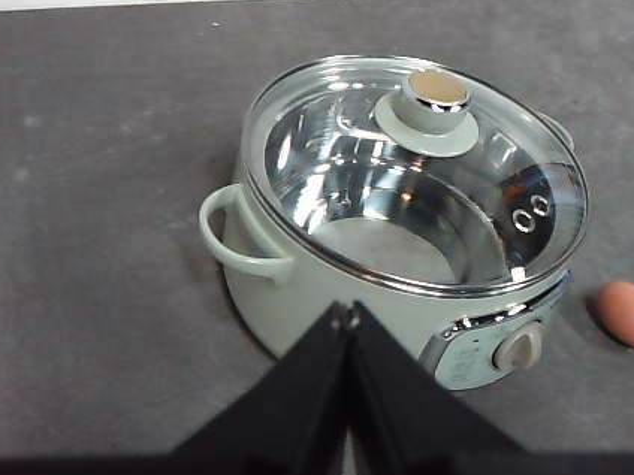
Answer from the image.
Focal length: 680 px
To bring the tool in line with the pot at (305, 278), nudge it left.
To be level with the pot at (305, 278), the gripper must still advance 9.2 inches.
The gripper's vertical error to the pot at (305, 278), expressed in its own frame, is 4.5 inches down.
